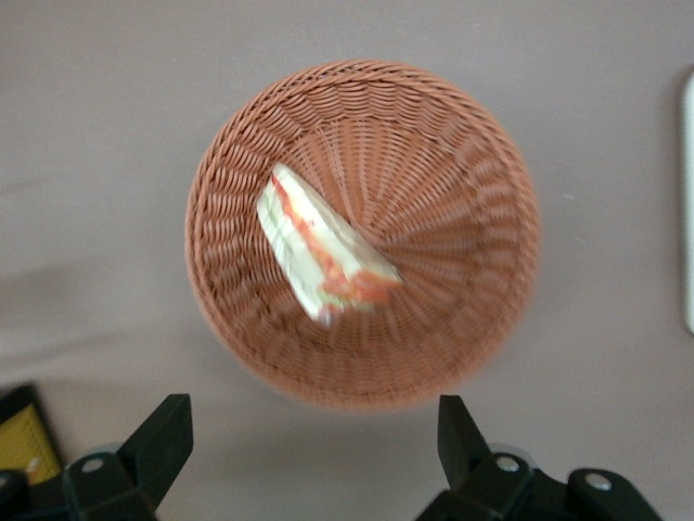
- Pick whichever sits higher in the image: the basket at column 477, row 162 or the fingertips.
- the basket at column 477, row 162
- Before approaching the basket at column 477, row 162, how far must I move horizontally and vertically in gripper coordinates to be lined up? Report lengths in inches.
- right by 4.8 in, then up by 4.2 in
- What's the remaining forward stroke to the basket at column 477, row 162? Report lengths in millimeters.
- around 212 mm
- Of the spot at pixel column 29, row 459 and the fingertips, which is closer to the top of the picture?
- the fingertips
